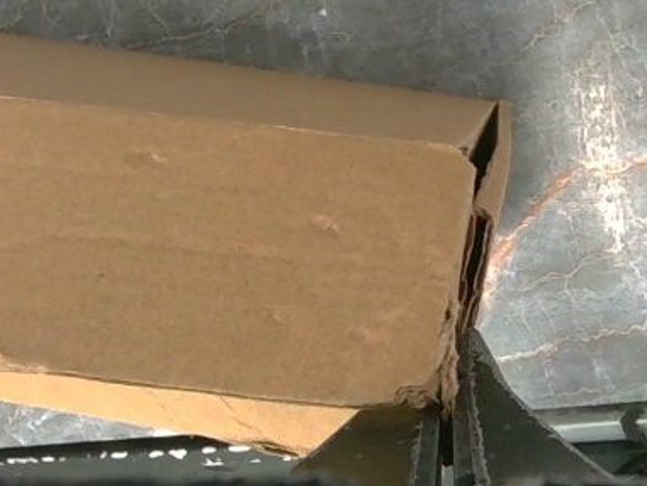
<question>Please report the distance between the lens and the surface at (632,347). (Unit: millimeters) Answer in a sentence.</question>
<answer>The surface at (632,347) has a depth from the camera of 319 millimeters.</answer>
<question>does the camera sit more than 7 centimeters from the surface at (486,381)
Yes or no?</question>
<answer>Yes.</answer>
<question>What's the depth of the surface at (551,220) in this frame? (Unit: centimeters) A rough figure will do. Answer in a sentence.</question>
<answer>The surface at (551,220) is at a depth of 31 centimeters.</answer>
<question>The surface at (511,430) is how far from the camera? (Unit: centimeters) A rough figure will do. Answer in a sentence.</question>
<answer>The depth of the surface at (511,430) is 9 centimeters.</answer>
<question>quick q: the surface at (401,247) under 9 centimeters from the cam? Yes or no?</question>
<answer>No.</answer>
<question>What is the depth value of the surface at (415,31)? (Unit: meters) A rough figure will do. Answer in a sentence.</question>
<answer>The camera sees the surface at (415,31) at a depth of 0.31 meters.</answer>
